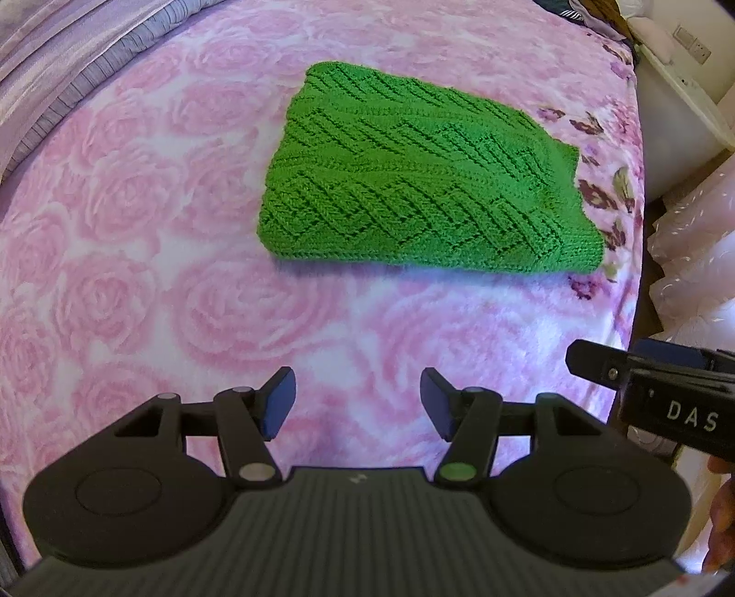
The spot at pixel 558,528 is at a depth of 3.9 cm.
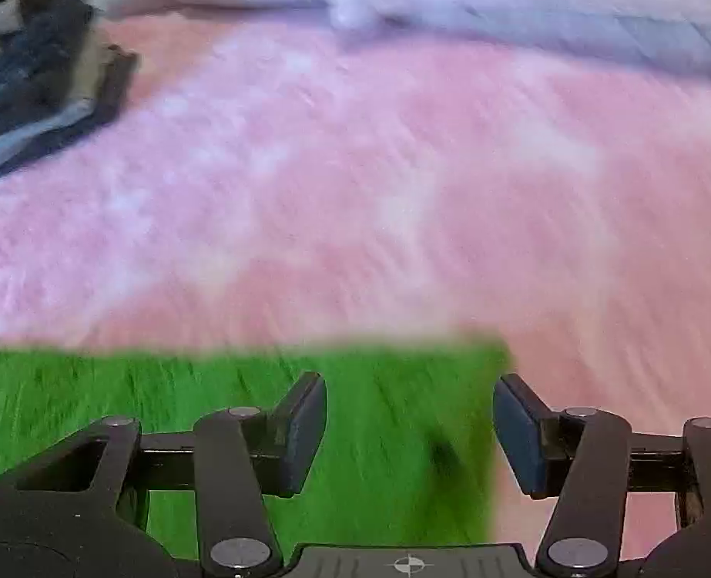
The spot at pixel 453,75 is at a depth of 47.4 cm.
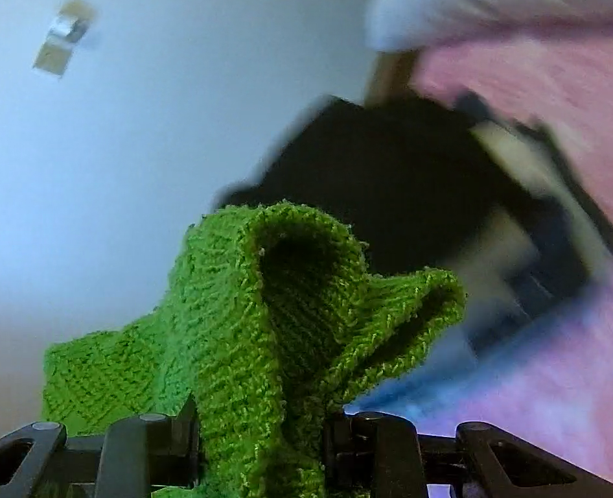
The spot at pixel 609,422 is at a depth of 35.2 cm.
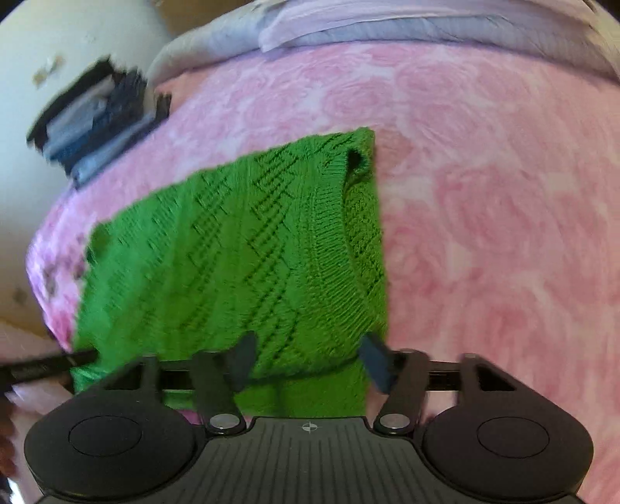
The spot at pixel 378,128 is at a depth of 29.2 cm.
